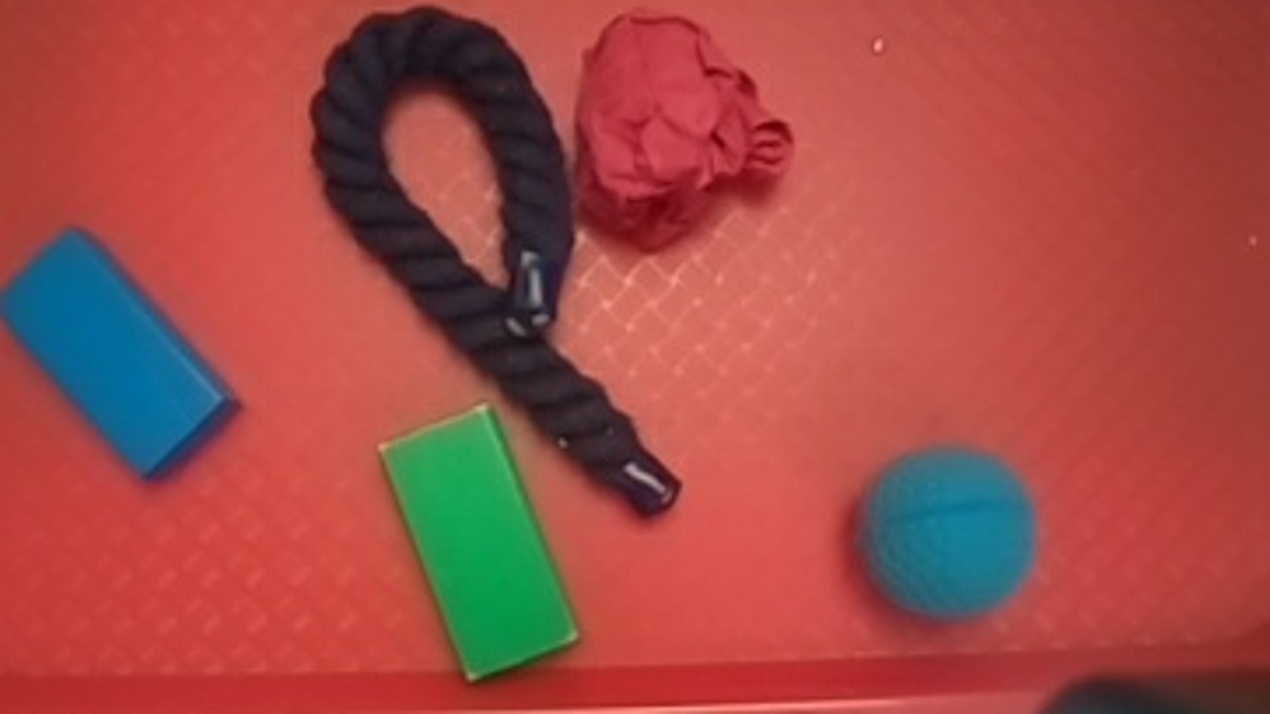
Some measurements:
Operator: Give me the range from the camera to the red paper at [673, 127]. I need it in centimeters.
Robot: 28.2
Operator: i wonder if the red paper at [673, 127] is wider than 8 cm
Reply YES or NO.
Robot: NO
